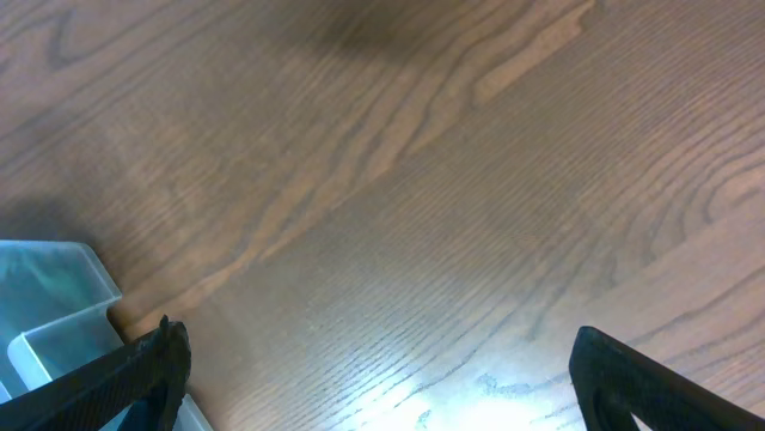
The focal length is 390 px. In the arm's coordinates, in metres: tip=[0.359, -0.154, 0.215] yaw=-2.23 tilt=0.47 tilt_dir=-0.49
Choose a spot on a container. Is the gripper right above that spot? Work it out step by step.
Container: pixel (54, 323)
Where the gripper would land: (403, 265)
Offset right in the picture ~ -0.244 m
Offset up in the picture ~ -0.038 m
Picture right, in the arm's axes = (cos(yaw), sin(yaw)) = (cos(-2.23), sin(-2.23)) = (-0.612, -0.790)
Picture up, in the arm's axes = (-sin(yaw), cos(yaw)) = (0.790, -0.612)
Move = offset right * picture right + offset up * picture up = -0.244 * (-0.612, -0.790) + (-0.038) * (0.790, -0.612) = (0.119, 0.216) m
Target = tip + move = (0.359, -0.154) + (0.119, 0.216) = (0.478, 0.062) m
Distance to move = sqrt(0.119**2 + 0.216**2) = 0.247 m
Lined up (within 0.02 m)? 0.247 >= 0.02, so no
